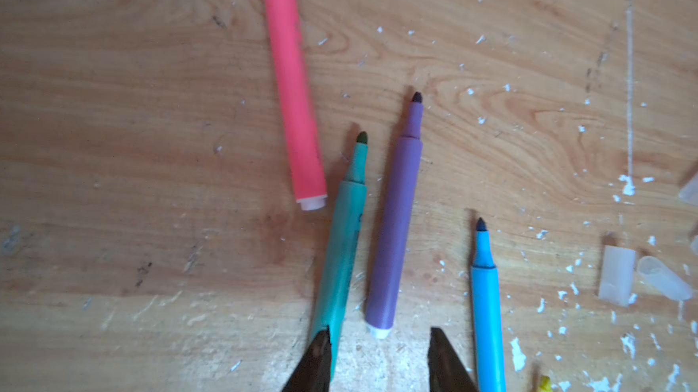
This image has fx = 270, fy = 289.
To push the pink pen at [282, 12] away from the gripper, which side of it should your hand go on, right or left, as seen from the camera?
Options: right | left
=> right
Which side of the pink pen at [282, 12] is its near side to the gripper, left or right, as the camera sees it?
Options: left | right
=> right
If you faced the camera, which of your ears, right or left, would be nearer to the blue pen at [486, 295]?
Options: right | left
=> left
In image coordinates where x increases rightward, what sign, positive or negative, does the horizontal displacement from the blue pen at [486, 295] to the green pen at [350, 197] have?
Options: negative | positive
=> negative
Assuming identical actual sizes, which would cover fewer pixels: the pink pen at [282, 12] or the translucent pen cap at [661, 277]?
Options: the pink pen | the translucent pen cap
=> the translucent pen cap
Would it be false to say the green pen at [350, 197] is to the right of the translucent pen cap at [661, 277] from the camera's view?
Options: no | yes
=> yes
